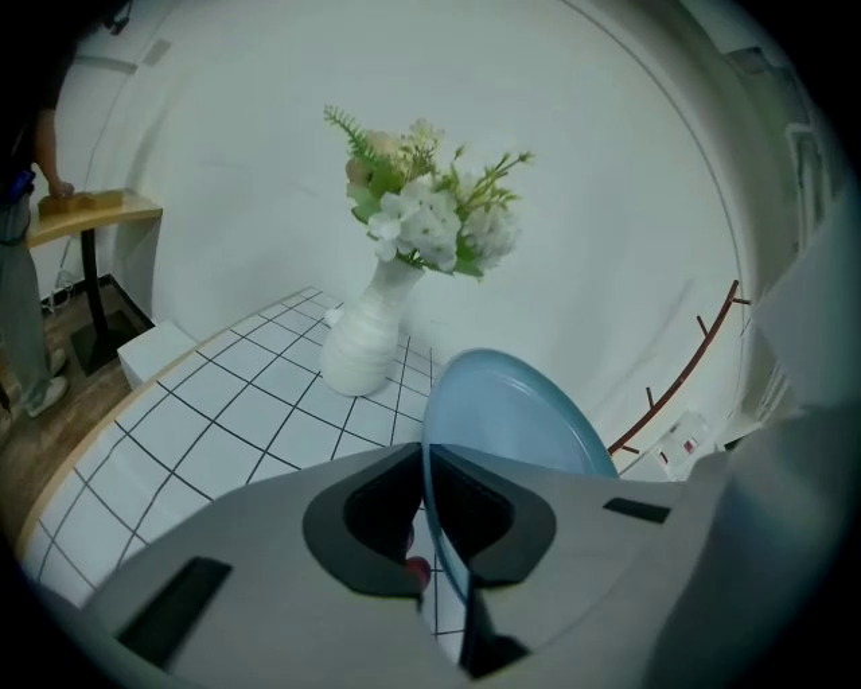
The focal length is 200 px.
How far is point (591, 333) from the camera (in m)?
0.569
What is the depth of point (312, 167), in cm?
37.9
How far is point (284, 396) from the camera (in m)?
0.221
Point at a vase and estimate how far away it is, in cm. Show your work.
Location: (366, 343)
Opposite edges: (337, 317), (400, 336)
Span in the image = √((400 − 337)² + (336 − 317)²) = 66 px
True span ≈ 8.4 cm
Depth = focal length × true span / span in the image = 200 × 8.4 / 66 = 25.5 cm
